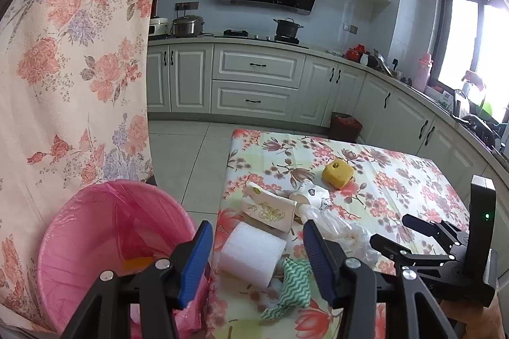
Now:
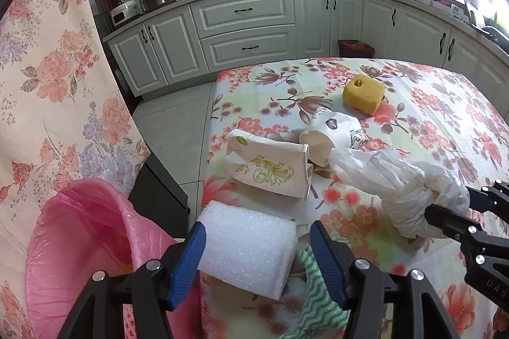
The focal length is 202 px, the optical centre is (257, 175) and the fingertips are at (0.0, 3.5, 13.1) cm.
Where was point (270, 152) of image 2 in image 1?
[273, 201]
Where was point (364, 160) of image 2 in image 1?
[317, 213]
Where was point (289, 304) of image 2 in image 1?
[270, 294]
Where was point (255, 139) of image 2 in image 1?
[266, 192]
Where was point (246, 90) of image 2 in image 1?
[255, 152]
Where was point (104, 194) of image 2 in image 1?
[156, 199]
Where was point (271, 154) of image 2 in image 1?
[273, 203]
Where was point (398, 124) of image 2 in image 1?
[357, 198]
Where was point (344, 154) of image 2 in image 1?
[308, 208]
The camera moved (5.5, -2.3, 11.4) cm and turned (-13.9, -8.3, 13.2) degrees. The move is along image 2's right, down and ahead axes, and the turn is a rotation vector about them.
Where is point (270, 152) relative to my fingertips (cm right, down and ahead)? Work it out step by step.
In image 1: (273, 201)
Lens distortion: small
With the camera's turn undone = (273, 201) rotated by (13.9, 8.3, -13.2) degrees = (303, 144)
Disparity in x = 303 - 270 = 33 px
Pixels from centre = 303 - 257 = 46 px
Depth = (focal length × move right - pixels from centre × move ahead) / disparity = (202 × 5.5 - 46 × 11.4) / 33 = (1111 - 524.4) / 33 = 586.6 / 33 = 17.8 cm
Right of the camera = (x - centre x) × depth / focal length = (270 - 257) × 17.8 / 202 = 1.1 cm
Down from the camera = (y - centre y) × depth / focal length = (152 - 175) × 17.8 / 202 = -2.0 cm
From the fingertips = (right, down, depth) - fingertips = (1.1, -2.0, 17.8) - (0.0, 3.5, 13.1) = (1.1, -5.5, 4.7) cm
Would closing now pinch that exact spot? no
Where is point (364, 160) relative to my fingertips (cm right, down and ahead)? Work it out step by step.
In image 1: (317, 213)
Lens distortion: too large to triangulate
Depth by eye ≈ 14.4 cm
Right of the camera ≈ 8.4 cm
Down from the camera ≈ -1.2 cm
From the fingertips = (right, down, depth) - fingertips = (8.4, -1.2, 14.4) - (0.0, 3.5, 13.1) = (8.4, -4.7, 1.3) cm
Would closing now pinch that exact spot? no
